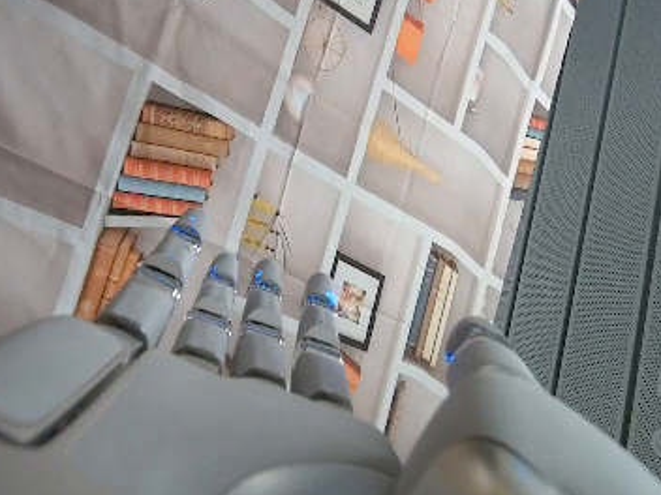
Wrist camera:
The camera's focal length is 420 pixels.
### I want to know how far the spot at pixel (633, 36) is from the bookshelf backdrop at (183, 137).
Roughly 70.7 in

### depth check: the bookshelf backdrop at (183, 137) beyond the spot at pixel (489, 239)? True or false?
False

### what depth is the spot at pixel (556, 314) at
Roughly 57.1 in

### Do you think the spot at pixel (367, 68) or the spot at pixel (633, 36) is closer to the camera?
The spot at pixel (367, 68)

